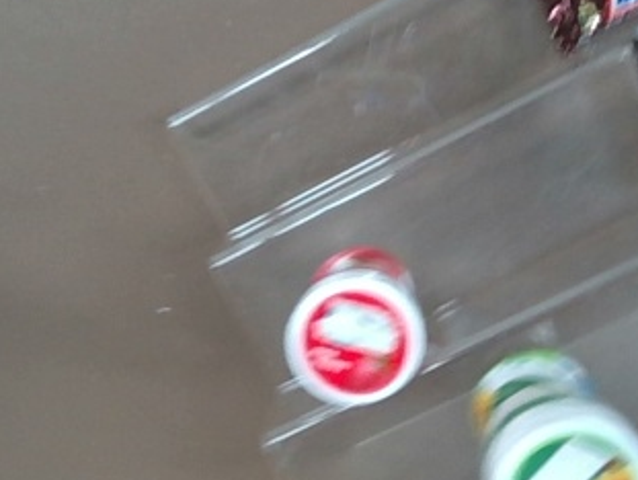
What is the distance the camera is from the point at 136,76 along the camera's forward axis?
0.486 meters

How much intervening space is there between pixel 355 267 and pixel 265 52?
0.178 meters

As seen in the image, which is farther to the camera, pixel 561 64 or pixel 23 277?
pixel 23 277

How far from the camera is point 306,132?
0.482 meters

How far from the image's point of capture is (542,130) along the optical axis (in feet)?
1.304

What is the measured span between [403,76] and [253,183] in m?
0.111

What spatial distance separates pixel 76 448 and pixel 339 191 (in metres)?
0.247

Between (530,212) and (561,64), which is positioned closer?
(530,212)

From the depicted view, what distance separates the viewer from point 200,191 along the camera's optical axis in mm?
494

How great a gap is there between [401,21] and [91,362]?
0.291 meters

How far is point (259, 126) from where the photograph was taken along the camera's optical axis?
1.588 ft

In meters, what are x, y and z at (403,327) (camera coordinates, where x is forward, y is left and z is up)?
(0.321, -0.034, -0.036)

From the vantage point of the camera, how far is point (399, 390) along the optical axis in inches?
13.78

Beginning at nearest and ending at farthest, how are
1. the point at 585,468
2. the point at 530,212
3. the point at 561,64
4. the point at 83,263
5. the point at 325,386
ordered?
the point at 585,468
the point at 325,386
the point at 530,212
the point at 561,64
the point at 83,263

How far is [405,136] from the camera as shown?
0.477 metres

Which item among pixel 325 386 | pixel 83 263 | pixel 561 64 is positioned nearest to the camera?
pixel 325 386

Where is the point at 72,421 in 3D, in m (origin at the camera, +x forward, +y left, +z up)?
(0.526, 0.163, -0.121)

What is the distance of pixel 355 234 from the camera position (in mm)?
418

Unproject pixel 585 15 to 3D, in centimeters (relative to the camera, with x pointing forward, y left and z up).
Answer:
(42.2, -14.4, 12.1)

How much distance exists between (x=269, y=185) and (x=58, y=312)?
162 millimetres

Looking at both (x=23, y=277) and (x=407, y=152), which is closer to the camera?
(x=407, y=152)

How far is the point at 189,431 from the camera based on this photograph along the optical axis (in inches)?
20.48

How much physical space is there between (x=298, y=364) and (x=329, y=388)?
0.055 feet
